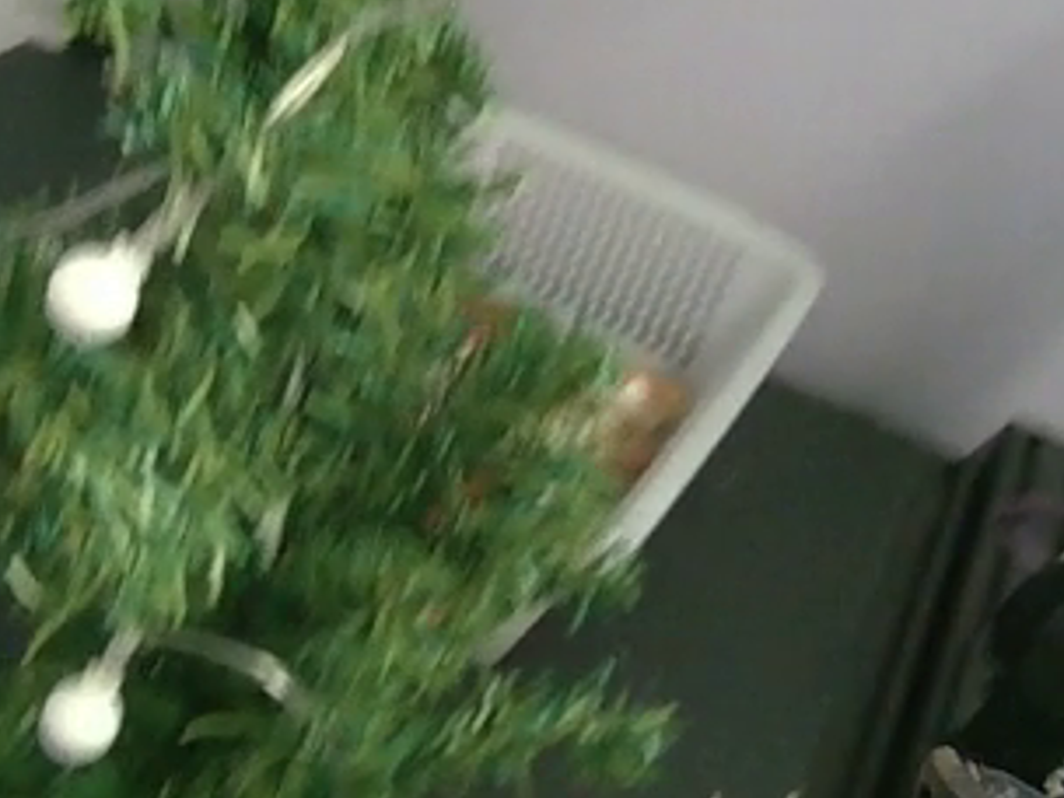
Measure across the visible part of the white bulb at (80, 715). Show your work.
Real span ≈ 1.8 cm
Edges: (80, 673), (80, 764)
Span in the image = 764 - 673 = 91 px
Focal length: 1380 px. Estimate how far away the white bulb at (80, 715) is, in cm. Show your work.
Depth = focal length · real span / span in the image = 1380 · 1.8 / 91 = 27.3 cm
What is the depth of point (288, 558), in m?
0.287
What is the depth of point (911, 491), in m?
0.809
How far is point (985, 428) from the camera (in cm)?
89.3
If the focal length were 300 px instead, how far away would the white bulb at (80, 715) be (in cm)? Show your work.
Depth = focal length · real span / span in the image = 300 · 1.8 / 91 = 5.9 cm
